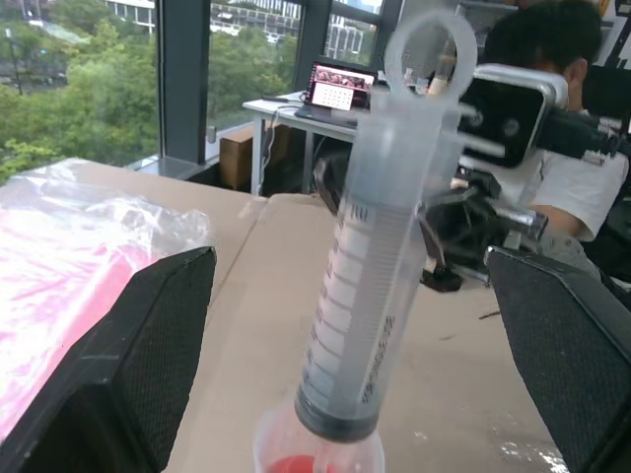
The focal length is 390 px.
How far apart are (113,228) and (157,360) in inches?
18.66

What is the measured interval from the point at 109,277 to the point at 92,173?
361 mm

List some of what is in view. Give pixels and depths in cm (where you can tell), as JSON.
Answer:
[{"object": "dark stopper", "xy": [337, 423]}, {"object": "syringe", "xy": [384, 246], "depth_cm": 14.1}, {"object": "person", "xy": [603, 189], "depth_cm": 81.3}]

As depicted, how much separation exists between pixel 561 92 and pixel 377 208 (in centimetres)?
11.5

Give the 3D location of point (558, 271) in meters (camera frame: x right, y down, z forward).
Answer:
(0.048, 0.007, 0.076)

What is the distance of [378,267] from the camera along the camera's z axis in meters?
0.143

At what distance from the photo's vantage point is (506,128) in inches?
7.27

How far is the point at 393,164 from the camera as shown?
0.127m

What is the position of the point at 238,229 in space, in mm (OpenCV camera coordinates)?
(-121, -14, 612)

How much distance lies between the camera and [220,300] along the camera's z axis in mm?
464

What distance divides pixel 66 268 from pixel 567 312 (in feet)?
1.514

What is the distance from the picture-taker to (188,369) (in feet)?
0.261

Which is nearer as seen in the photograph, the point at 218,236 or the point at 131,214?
the point at 131,214

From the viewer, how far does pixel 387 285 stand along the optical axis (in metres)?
0.147

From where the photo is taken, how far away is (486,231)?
0.166m

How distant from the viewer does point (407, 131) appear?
12.2 centimetres
